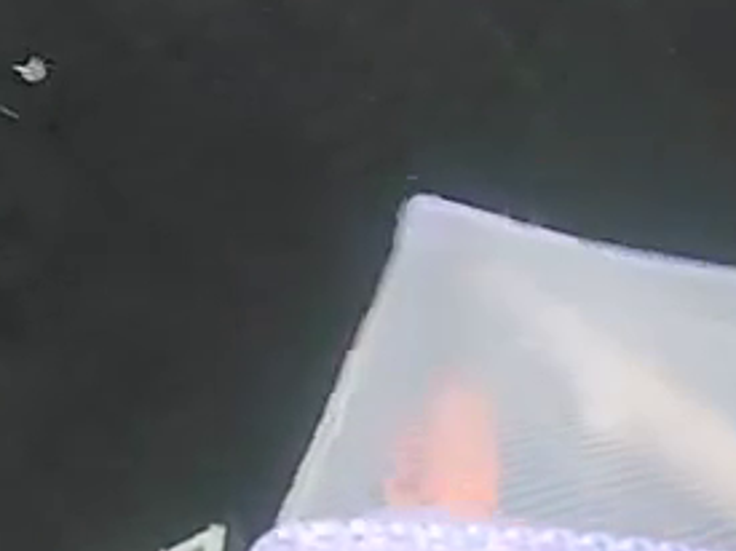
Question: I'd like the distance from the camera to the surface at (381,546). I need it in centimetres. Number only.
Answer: 11.7

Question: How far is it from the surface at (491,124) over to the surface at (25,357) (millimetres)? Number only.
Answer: 123

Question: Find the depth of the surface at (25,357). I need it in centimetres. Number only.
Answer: 27.3

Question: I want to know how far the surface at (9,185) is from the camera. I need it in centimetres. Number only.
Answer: 27.7

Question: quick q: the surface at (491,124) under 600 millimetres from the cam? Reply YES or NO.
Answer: YES

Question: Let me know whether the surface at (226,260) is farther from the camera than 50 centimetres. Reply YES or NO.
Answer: NO

